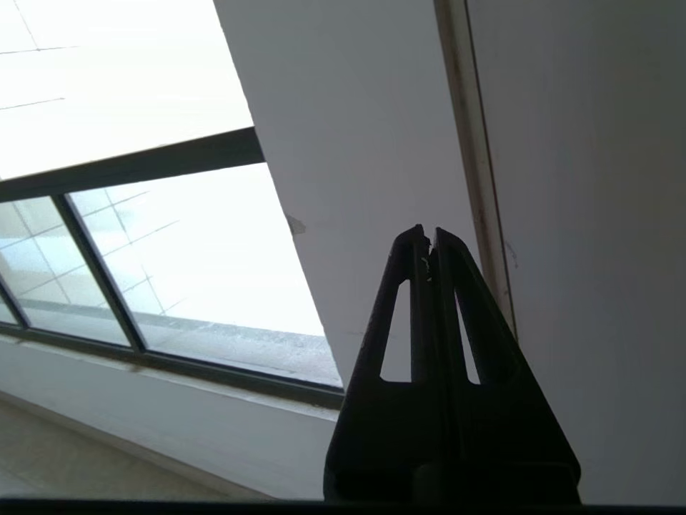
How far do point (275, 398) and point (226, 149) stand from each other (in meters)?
0.76

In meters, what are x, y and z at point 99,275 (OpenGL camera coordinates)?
(-0.918, -0.069, -1.878)

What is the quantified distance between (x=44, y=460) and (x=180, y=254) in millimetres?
2136

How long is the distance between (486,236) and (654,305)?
0.917 feet

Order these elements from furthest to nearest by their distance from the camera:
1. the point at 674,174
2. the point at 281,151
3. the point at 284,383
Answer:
the point at 284,383 → the point at 281,151 → the point at 674,174

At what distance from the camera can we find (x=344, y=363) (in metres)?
1.11

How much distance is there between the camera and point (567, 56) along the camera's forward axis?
0.61m

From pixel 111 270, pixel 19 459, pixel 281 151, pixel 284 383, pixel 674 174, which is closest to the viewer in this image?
pixel 674 174

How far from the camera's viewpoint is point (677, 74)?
21.34 inches

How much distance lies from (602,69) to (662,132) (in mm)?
114

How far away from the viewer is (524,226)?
0.75m

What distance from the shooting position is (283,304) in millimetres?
1301

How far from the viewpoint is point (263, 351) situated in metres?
1.47

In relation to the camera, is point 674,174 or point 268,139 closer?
point 674,174

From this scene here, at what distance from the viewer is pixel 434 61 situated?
68.9 cm

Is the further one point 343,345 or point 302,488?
point 302,488

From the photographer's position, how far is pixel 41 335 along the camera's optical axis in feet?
8.76

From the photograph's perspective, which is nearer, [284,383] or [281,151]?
[281,151]

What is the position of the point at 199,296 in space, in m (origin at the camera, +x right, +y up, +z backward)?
(-0.455, -0.124, -1.555)

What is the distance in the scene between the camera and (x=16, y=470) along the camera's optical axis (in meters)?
2.84

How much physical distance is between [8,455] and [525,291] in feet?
11.16

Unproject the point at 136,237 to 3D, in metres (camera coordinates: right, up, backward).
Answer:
(-0.672, 0.065, -1.611)
